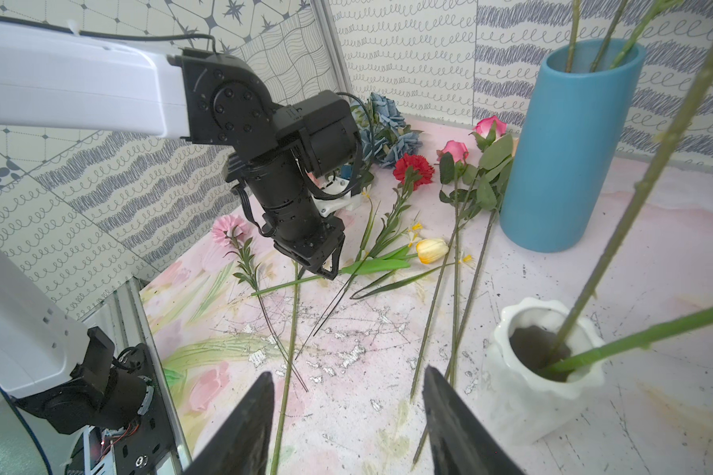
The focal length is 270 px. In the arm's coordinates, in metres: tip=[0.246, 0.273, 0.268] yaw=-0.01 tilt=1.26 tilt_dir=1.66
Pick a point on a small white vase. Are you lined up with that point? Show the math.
Small white vase: at (524, 404)
Spot straight below the gripper: (416, 469)
Offset right in the picture: about 0.080 m
Offset up in the picture: about 0.014 m
Picture right, in the arm's axes = (cos(yaw), sin(yaw)) = (cos(-0.01), sin(-0.01)) = (1.000, -0.010)
Picture up, in the arm's axes = (-sin(yaw), cos(yaw)) = (0.010, 1.000)
Move = offset right * picture right + offset up * picture up = 0.080 * (1.000, -0.010) + 0.014 * (0.010, 1.000) = (0.080, 0.013) m
New position = tip + move = (0.246, 0.273) + (0.080, 0.013) = (0.326, 0.286) m
Distance to move = sqrt(0.080^2 + 0.013^2) = 0.081 m
Lined up (within 0.02 m)? 0.081 >= 0.02, so no
